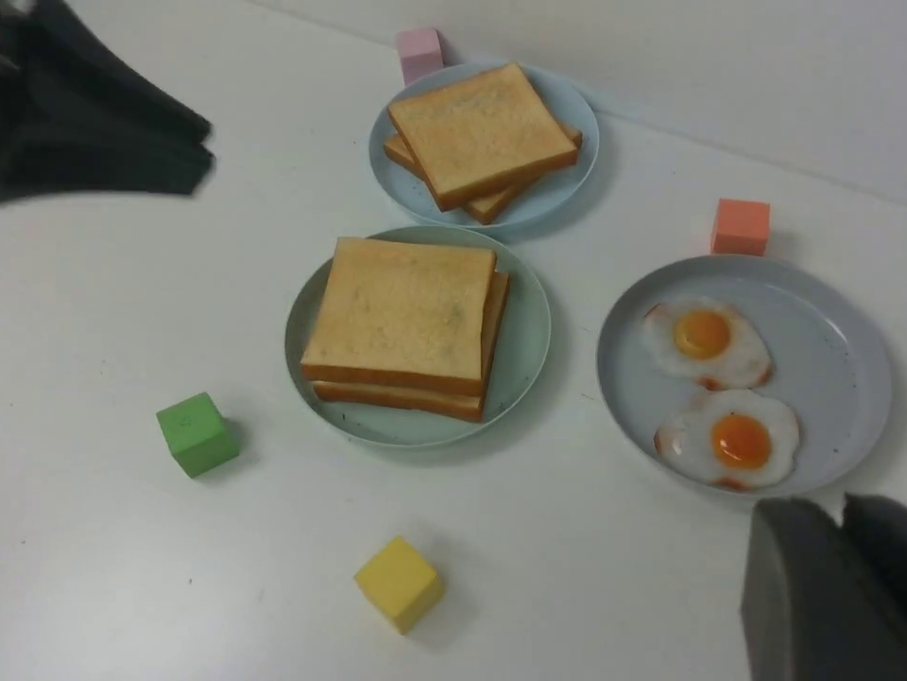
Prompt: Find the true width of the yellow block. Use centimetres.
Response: 4.5 centimeters

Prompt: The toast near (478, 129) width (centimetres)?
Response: 11.5 centimeters

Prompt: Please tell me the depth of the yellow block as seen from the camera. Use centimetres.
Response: 48.5 centimeters

